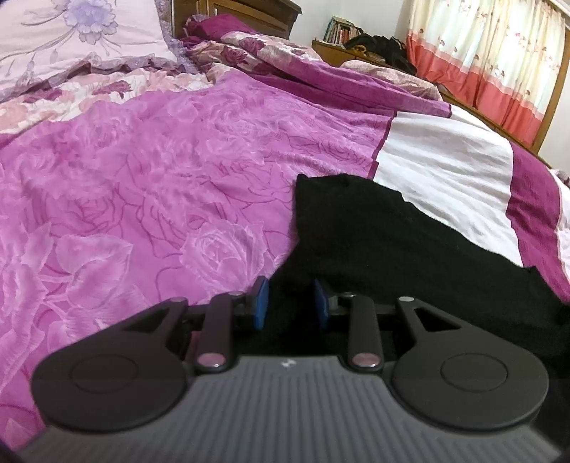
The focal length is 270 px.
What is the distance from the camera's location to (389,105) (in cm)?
57.0

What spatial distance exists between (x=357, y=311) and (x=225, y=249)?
109 mm

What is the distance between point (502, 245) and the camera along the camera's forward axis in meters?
0.314

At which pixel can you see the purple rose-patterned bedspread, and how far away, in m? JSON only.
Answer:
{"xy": [160, 177], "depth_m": 0.211}

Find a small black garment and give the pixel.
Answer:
(374, 242)

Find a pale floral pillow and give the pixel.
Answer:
(78,32)

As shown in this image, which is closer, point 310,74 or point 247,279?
point 247,279

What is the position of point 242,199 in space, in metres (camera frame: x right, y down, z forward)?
(-0.039, -0.017, 0.224)

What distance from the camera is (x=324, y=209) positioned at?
22.7 cm

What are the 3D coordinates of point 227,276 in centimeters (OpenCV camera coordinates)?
(-3.6, 3.4, 15.3)

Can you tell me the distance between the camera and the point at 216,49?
68.3 cm

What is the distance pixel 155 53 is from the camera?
0.588 metres

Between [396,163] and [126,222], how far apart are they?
1.369ft

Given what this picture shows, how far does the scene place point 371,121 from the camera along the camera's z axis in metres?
0.547

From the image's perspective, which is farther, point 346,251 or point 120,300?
point 346,251

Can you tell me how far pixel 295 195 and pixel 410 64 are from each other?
7.727 feet

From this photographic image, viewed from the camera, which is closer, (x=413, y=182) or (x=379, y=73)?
(x=413, y=182)

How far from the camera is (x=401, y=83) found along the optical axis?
67.9cm

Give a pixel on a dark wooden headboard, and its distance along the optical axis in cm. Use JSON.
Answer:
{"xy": [246, 14], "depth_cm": 107.6}

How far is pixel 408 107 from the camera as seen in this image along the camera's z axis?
55.7cm

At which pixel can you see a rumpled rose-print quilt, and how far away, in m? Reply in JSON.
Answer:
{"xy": [249, 49], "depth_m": 0.663}

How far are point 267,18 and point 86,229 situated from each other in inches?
64.45
